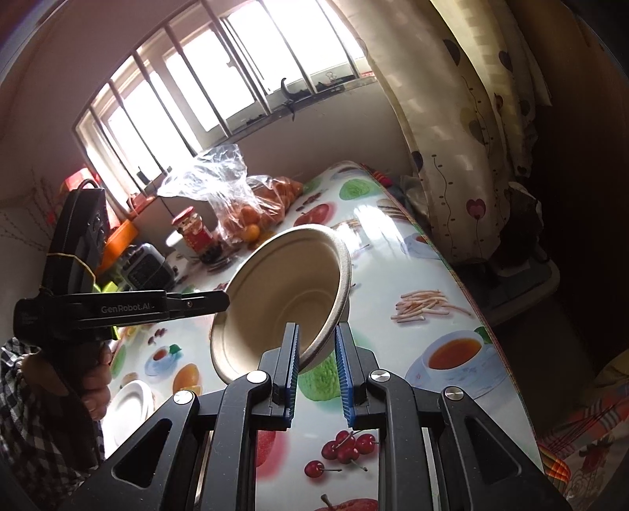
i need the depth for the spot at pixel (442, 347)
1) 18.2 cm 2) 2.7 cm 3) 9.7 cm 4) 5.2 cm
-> 1)
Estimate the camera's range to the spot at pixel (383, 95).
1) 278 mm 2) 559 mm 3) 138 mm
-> 2)
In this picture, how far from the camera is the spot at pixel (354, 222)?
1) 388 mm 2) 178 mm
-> 1)
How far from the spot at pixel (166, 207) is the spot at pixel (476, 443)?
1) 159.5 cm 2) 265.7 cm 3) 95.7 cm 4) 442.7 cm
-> 3)
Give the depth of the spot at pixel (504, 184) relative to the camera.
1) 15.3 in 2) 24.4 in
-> 1)
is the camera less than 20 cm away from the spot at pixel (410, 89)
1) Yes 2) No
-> 2)
